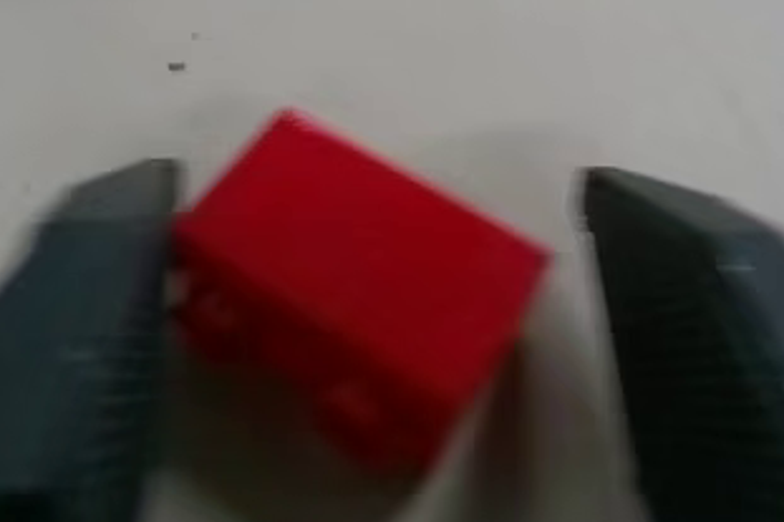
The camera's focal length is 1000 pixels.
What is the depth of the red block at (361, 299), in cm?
9.8
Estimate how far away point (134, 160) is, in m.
0.119
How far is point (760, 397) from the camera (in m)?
0.068
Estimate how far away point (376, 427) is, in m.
0.097
